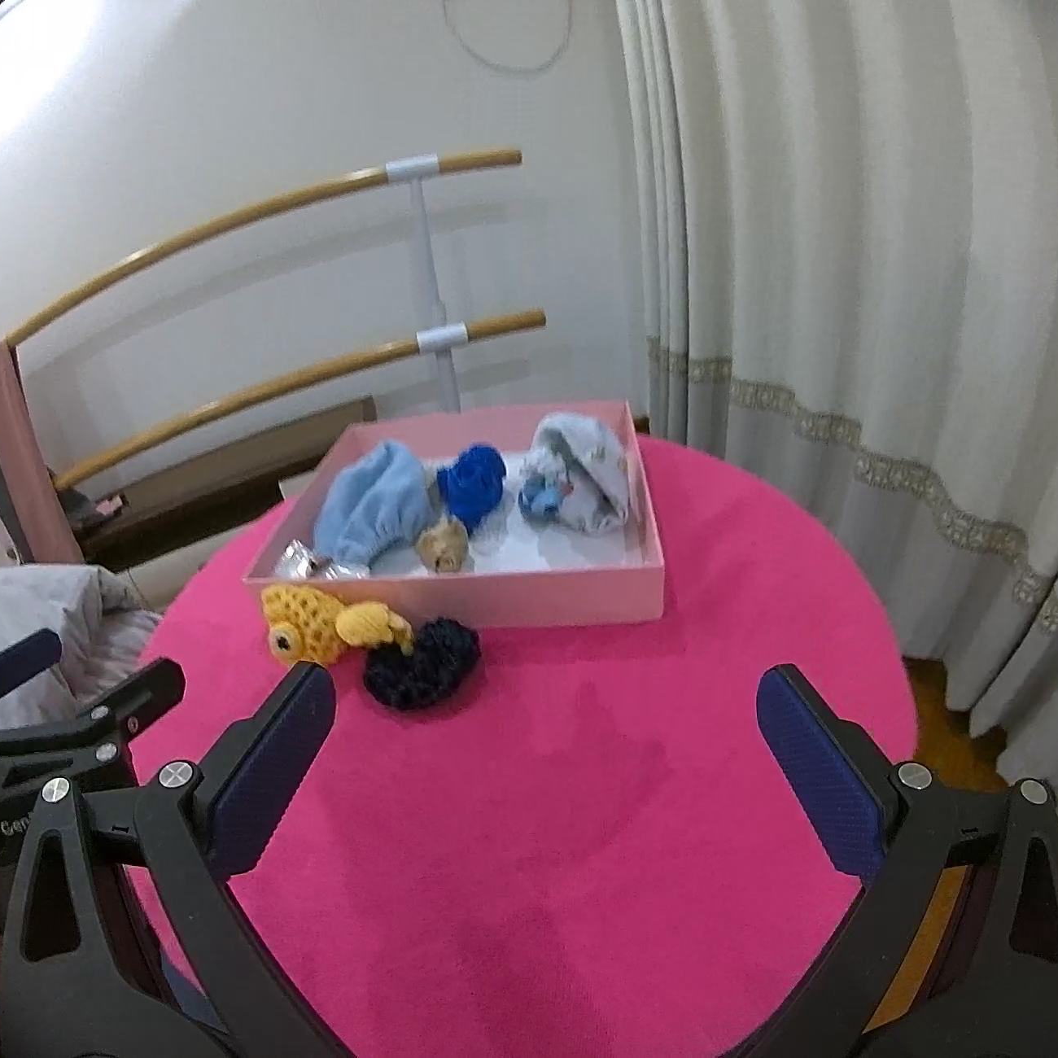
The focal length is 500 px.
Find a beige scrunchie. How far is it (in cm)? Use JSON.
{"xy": [448, 546], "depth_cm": 34.4}
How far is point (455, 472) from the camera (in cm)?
39.2
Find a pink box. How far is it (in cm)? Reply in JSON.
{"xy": [468, 599], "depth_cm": 30.0}
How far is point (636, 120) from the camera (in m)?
1.130
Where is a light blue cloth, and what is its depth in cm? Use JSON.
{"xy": [374, 505], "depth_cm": 36.6}
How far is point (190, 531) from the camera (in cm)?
122.1
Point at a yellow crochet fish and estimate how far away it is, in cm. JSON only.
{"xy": [321, 627], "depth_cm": 28.0}
